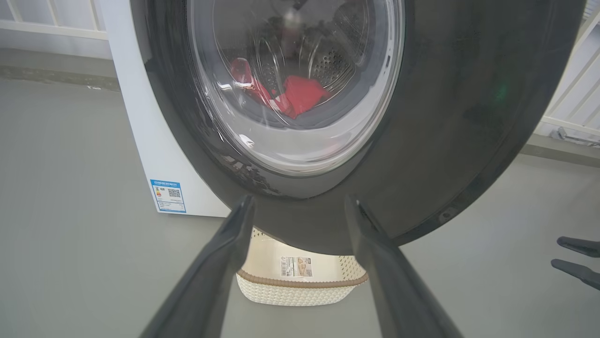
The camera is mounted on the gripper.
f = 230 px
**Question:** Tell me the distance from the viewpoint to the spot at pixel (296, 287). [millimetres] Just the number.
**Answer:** 388

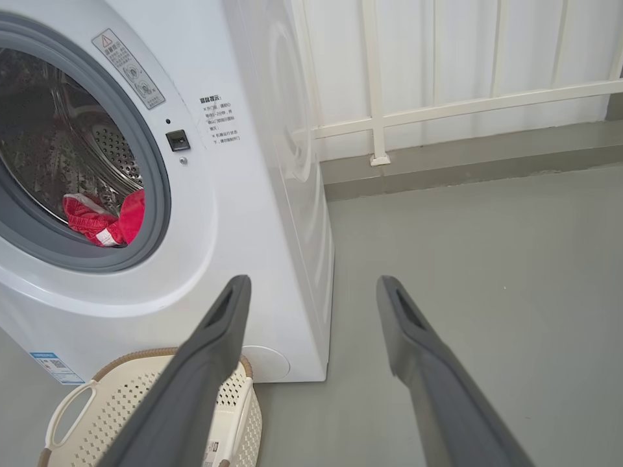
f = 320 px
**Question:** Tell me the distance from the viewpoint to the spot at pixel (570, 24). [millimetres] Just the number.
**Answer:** 1029

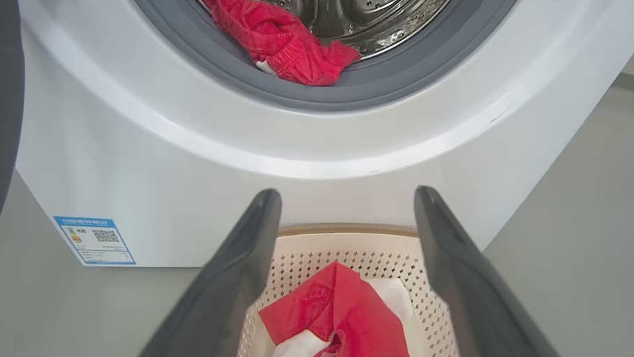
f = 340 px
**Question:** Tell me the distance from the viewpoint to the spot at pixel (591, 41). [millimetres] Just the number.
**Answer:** 276

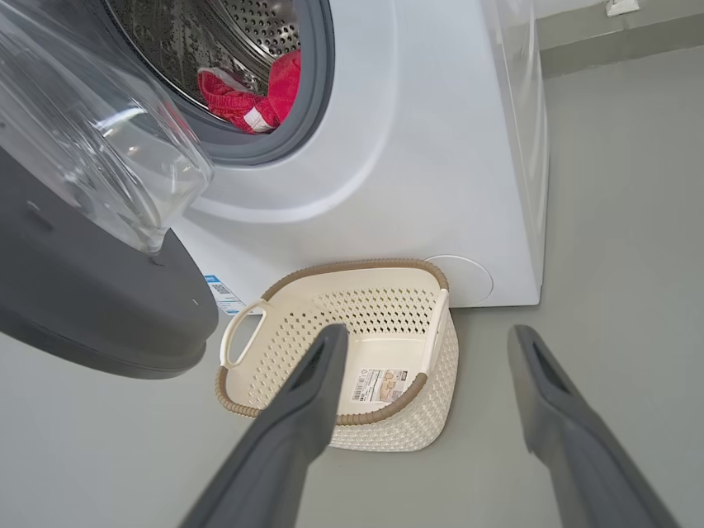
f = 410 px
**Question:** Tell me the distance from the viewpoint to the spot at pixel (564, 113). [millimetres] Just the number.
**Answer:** 895

